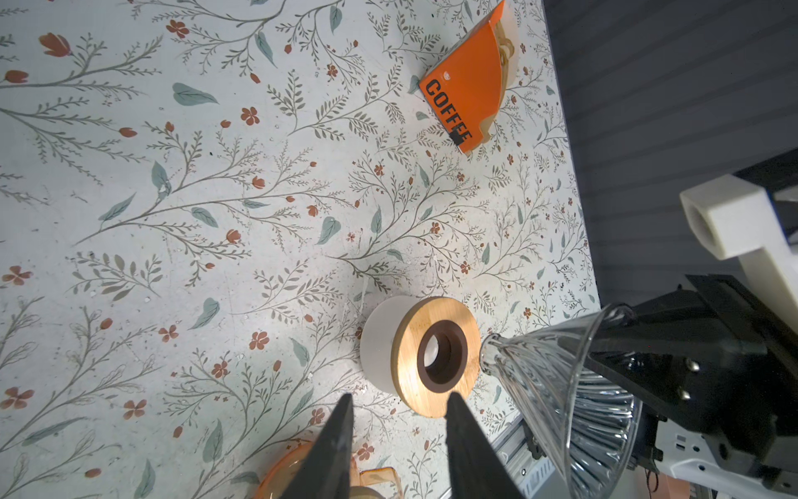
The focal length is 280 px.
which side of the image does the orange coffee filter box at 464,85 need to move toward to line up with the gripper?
left
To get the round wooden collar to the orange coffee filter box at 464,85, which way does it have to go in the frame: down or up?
up
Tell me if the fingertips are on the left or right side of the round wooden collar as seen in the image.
left
